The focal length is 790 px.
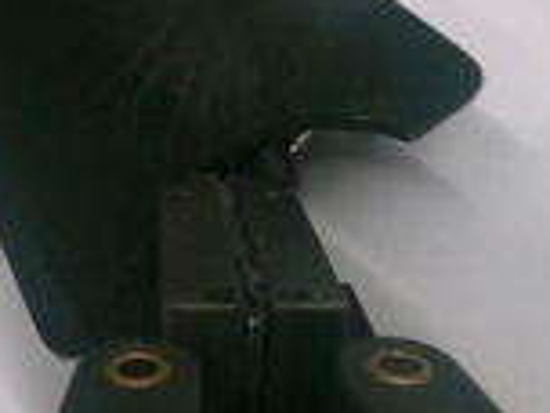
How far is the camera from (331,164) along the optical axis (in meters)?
0.109

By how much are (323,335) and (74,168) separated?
0.043 metres

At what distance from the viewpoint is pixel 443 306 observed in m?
0.117

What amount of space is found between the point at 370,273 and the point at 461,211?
17mm

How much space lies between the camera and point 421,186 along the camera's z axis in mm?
125

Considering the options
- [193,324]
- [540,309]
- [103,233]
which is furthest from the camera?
[540,309]

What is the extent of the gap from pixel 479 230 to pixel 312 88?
0.035 metres

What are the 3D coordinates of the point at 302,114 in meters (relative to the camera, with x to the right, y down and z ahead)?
(0.003, -0.012, 0.103)

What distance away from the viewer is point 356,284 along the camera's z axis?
117 millimetres

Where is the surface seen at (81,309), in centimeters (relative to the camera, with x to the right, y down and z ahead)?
(-2.3, 1.2, 9.1)

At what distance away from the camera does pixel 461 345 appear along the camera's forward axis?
0.115 meters

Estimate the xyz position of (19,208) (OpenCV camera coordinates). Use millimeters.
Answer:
(-32, 0, 96)

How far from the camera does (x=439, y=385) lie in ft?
0.225

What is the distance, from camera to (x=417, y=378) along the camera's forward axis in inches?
2.73

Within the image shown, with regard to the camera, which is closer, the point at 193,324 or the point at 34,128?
the point at 193,324

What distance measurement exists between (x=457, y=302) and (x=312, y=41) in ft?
0.139

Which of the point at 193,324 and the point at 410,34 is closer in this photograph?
the point at 193,324

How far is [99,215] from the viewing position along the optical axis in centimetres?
9.7

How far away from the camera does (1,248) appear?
0.323 feet

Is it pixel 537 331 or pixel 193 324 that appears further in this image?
pixel 537 331

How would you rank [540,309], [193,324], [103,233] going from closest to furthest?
[193,324] → [103,233] → [540,309]

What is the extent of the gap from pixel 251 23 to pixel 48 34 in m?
0.030

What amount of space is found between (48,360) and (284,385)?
38mm
